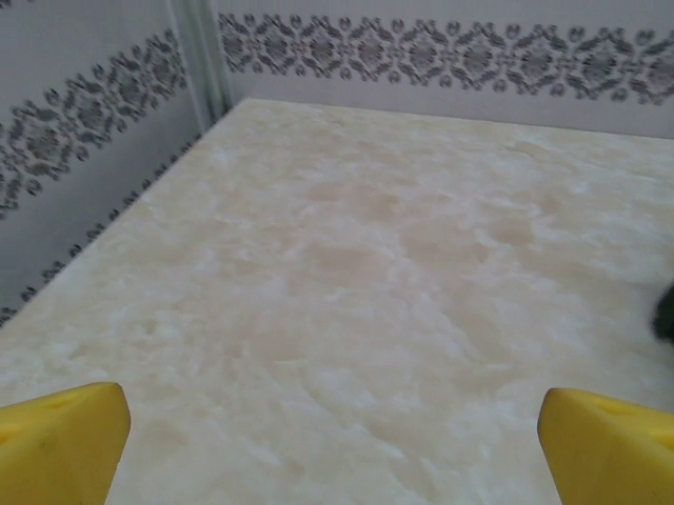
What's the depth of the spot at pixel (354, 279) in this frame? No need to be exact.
About 13 inches from the camera.
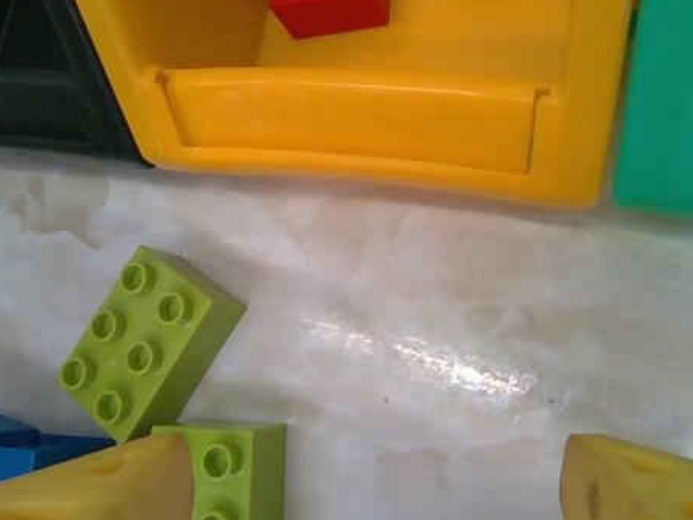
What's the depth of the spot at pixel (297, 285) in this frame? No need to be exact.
About 7 inches from the camera.
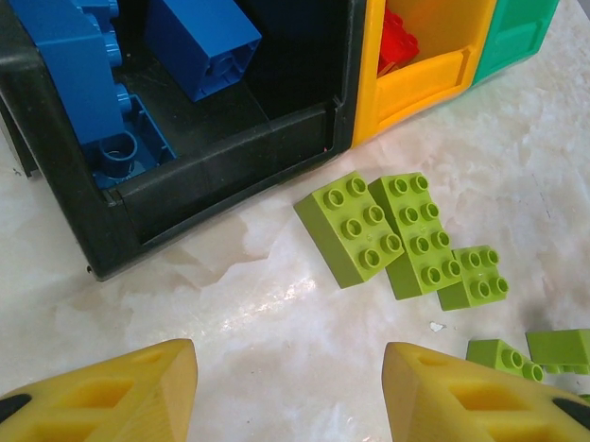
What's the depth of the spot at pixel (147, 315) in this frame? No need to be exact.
About 6 inches from the camera.
